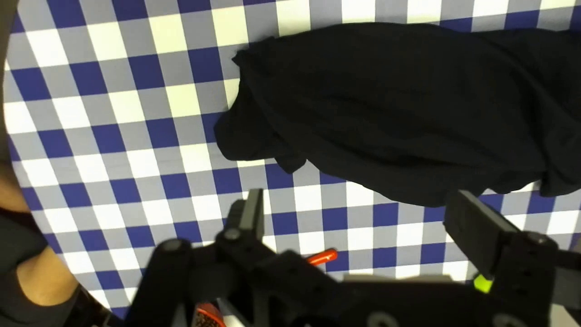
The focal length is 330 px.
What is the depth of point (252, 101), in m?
0.429
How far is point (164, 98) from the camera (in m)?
0.459
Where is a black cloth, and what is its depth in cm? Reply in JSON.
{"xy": [386, 105], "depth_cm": 42.0}
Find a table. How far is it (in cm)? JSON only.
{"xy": [109, 136], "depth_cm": 48.3}
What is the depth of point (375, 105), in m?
0.419
